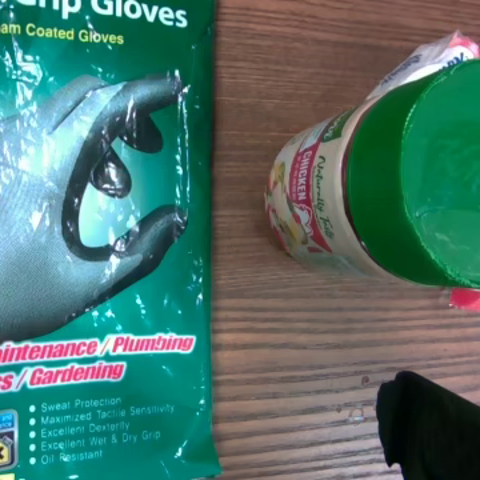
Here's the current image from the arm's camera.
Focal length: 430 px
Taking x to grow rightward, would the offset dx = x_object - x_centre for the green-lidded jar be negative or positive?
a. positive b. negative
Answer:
a
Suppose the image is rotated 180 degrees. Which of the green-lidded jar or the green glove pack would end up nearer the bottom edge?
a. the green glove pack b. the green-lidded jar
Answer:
a
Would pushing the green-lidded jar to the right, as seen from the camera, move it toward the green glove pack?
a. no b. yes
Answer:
a
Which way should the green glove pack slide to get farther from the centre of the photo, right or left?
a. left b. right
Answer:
a
